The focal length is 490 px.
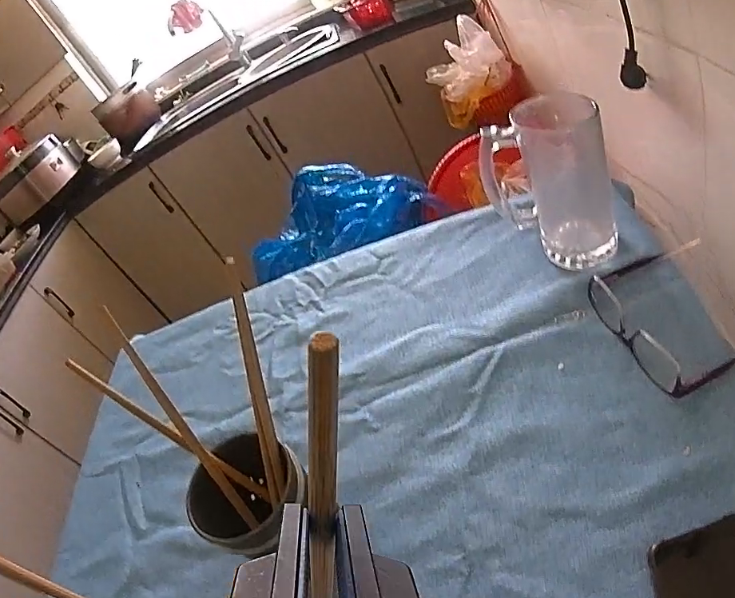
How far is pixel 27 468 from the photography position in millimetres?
950

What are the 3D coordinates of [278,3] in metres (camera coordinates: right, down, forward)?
(-0.297, -1.154, 1.623)

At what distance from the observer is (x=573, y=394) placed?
35.4cm

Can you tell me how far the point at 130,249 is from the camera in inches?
61.84

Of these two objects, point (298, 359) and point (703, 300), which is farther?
point (298, 359)

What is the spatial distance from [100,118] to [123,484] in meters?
1.58

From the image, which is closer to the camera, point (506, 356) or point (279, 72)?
point (506, 356)

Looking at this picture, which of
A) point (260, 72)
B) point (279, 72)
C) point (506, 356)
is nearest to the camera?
point (506, 356)

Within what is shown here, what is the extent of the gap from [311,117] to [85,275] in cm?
87.7

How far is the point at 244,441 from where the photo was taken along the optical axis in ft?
1.03

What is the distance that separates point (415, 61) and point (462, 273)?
0.99 metres

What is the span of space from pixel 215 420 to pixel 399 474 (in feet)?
0.72

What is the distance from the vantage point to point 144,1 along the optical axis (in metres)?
1.54

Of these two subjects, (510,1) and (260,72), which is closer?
(510,1)

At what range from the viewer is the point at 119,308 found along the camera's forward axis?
1.54 meters

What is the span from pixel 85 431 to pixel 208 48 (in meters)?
1.49

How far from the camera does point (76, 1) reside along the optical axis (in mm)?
1470

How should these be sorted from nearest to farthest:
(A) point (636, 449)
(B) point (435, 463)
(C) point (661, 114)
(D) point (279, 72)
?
1. (A) point (636, 449)
2. (B) point (435, 463)
3. (C) point (661, 114)
4. (D) point (279, 72)

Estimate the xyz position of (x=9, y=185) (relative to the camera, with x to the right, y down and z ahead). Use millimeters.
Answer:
(-1159, -442, 1297)

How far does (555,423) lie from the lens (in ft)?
1.12

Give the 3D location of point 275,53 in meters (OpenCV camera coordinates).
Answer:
(-0.281, -0.837, 1.490)

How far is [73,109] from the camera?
1668mm

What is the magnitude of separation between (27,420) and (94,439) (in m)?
0.70
